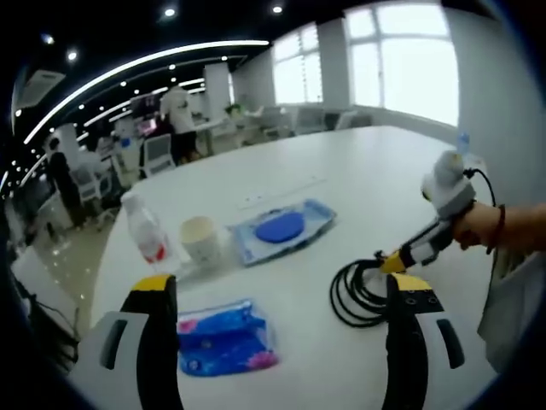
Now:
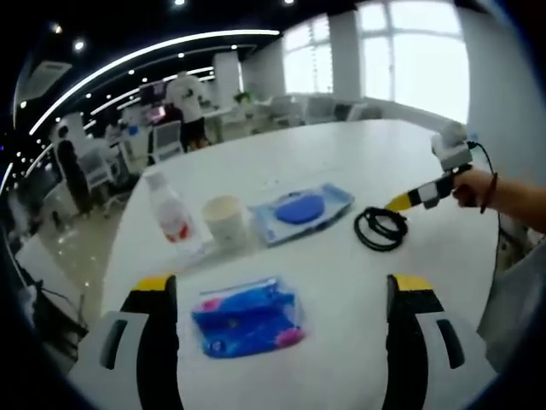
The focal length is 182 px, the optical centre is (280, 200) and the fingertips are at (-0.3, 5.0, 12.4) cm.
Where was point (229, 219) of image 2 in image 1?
[203, 241]
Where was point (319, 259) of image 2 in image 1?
[296, 280]
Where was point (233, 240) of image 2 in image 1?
[209, 261]
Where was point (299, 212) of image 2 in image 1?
[279, 231]
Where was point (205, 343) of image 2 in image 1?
[182, 361]
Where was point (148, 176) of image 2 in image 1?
[124, 199]
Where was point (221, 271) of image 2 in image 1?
[199, 291]
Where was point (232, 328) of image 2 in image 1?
[207, 349]
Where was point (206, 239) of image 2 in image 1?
[184, 260]
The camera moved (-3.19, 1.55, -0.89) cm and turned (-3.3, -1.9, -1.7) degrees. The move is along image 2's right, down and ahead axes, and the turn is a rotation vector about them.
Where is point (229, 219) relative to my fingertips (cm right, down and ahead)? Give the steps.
Match in image 1: (203, 241)
Lens distortion: too large to triangulate
Estimated depth ~ 27.2 cm
Right of the camera ~ -7.9 cm
Down from the camera ~ 2.9 cm
From the fingertips = (right, down, depth) - fingertips = (-7.9, 2.9, 27.2) - (-0.3, 5.0, 12.4) = (-7.6, -2.1, 14.8) cm
Would closing now pinch that exact spot? no
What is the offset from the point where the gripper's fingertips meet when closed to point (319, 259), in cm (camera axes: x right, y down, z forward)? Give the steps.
Match in image 1: (296, 280)
Lens distortion: small
Corrected for the turn = (296, 280) rotated by (3.3, 1.9, 1.7) degrees = (299, 269)
Disparity in x = 299 - 319 = -20 px
Pixels from centre = 299 - 280 = 19 px
Depth = (focal length * move right - pixels from centre * move ahead) / disparity = (182 * (-3.19) - 19 * (-0.89)) / (-20) = (-580.58 - (-16.91)) / (-20) = -563.67 / (-20) = 28.2 cm
Right of the camera ~ 6.5 cm
Down from the camera ~ 9.6 cm
From the fingertips = (right, down, depth) - fingertips = (6.5, 9.6, 28.2) - (-0.3, 5.0, 12.4) = (6.8, 4.6, 15.8) cm
Would closing now pinch that exact spot? no
